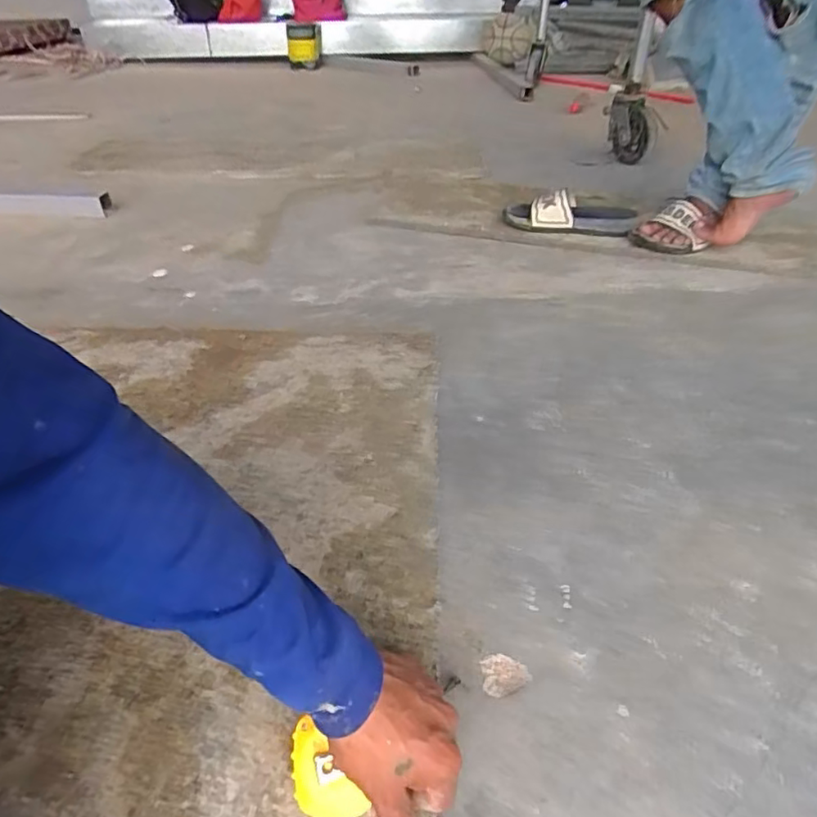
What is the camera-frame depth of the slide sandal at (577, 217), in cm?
122.7
